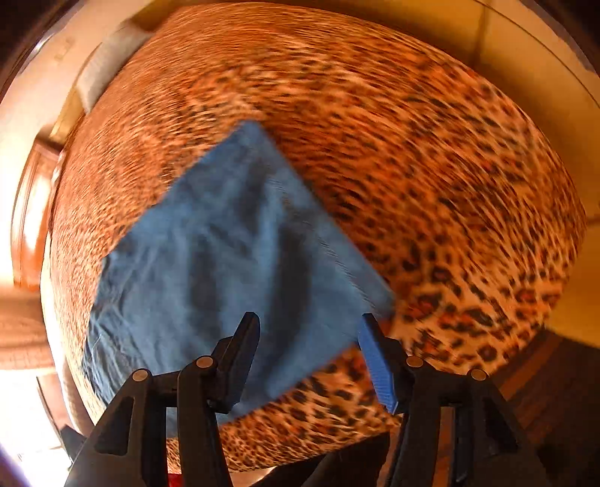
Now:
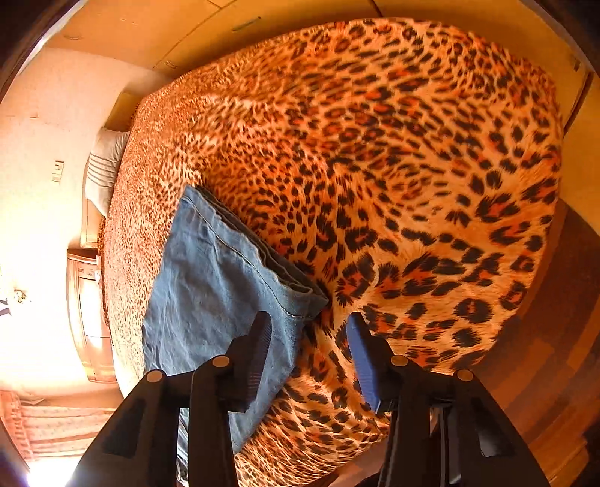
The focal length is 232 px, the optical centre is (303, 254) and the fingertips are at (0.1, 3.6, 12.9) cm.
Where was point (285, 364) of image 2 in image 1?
[325, 356]
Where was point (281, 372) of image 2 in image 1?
[317, 363]
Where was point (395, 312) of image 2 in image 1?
[442, 340]
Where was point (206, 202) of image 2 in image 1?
[279, 152]
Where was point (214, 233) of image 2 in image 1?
[282, 190]
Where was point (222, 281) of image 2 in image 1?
[274, 249]
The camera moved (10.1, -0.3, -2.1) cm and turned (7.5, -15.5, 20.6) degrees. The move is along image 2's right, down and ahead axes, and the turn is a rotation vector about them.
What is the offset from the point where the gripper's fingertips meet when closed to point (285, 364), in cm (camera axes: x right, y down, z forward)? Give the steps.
Same point in image 1: (325, 356)
Lens distortion: small
Corrected for the turn = (325, 356) rotated by (-7.5, 15.5, -20.6) degrees = (442, 376)
Shift in x = 442 - 285 = 157 px
Pixels from centre = 442 - 303 = 139 px
Depth = (focal length * move right - pixels from centre * move ahead) / shift = (232 * 10.1 - 139 * (-2.1)) / 157 = (2343.2 - (-291.9)) / 157 = 2635.1 / 157 = 16.8 cm
Right of the camera ≈ -1.4 cm
Down from the camera ≈ 8.7 cm
Offset = (right, down, depth) - fingertips = (-1.4, 8.7, 16.8) - (0.1, 3.6, 12.9) = (-1.5, 5.1, 3.9) cm
Would closing now pinch that exact spot? no
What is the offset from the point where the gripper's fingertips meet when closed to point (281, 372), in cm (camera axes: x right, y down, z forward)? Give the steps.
Same point in image 1: (317, 363)
Lens distortion: small
Corrected for the turn = (317, 363) rotated by (-7.5, 15.5, -20.6) degrees = (436, 387)
Shift in x = 436 - 281 = 155 px
Pixels from centre = 436 - 303 = 133 px
Depth = (focal length * move right - pixels from centre * move ahead) / shift = (232 * 10.1 - 133 * (-2.1)) / 155 = (2343.2 - (-279.3)) / 155 = 2622.5 / 155 = 16.9 cm
Right of the camera ≈ -1.8 cm
Down from the camera ≈ 9.6 cm
Offset = (right, down, depth) - fingertips = (-1.8, 9.6, 16.9) - (0.1, 3.6, 12.9) = (-1.9, 6.0, 4.0) cm
Would closing now pinch that exact spot? no
